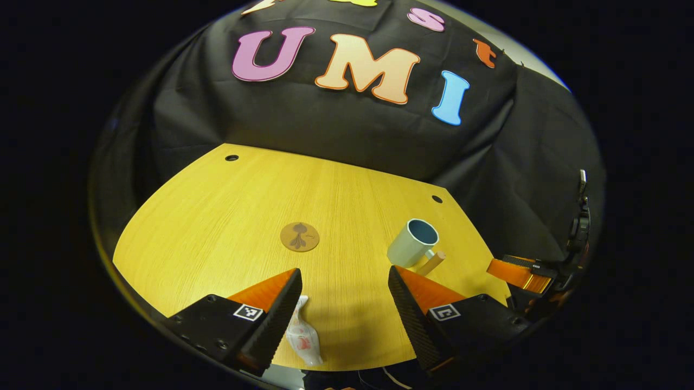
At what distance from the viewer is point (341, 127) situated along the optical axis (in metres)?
0.636

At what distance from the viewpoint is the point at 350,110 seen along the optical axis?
588 mm

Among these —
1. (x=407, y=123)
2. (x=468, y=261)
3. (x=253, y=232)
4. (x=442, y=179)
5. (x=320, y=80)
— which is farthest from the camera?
(x=442, y=179)

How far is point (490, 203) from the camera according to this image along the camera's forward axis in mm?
674

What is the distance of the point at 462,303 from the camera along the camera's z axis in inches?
2.52

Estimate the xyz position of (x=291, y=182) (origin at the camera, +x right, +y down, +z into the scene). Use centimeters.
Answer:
(-18.1, -5.4, 54.6)

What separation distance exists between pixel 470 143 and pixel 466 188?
0.292m

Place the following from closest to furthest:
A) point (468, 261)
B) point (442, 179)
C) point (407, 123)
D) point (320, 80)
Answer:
1. point (468, 261)
2. point (320, 80)
3. point (407, 123)
4. point (442, 179)

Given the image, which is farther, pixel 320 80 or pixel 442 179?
pixel 442 179

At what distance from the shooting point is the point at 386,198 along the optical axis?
0.603 m

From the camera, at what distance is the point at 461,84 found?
464mm

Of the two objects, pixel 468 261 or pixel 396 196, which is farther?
pixel 396 196

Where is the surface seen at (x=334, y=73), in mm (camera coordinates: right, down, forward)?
(-46, -514, 478)

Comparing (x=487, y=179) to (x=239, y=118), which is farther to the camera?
(x=487, y=179)

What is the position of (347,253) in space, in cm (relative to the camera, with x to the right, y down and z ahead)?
(0.0, 14.2, 36.6)

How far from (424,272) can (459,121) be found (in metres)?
0.714

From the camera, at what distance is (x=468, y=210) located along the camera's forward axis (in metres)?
0.834

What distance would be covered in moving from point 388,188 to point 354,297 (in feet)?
1.622

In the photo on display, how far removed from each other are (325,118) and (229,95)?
0.469 m

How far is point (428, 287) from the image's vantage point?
9.9 centimetres

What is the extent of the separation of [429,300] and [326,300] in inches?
9.25

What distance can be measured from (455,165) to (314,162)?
2.230 ft

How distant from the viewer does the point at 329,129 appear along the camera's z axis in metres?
0.641
